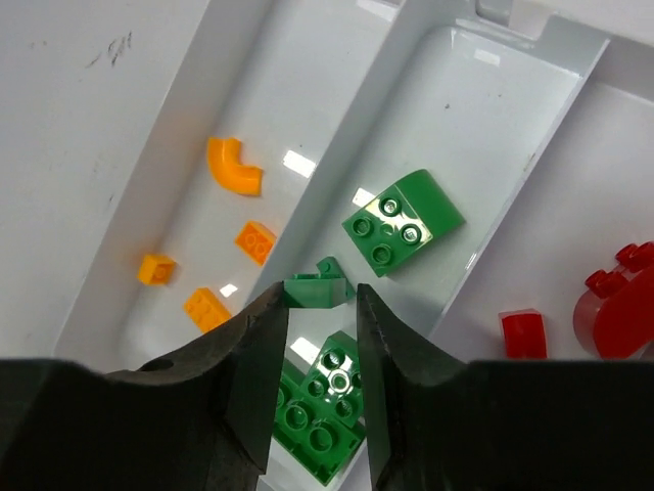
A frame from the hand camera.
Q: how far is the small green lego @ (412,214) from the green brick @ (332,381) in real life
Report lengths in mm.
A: 87 millimeters
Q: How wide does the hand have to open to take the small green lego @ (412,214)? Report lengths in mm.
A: 31 millimeters
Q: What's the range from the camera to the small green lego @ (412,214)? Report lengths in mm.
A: 183 millimeters
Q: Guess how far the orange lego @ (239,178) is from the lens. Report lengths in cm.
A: 22.7 centimeters
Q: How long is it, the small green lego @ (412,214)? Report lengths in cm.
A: 4.8 centimeters
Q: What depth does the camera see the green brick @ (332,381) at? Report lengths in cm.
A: 19.0 centimeters
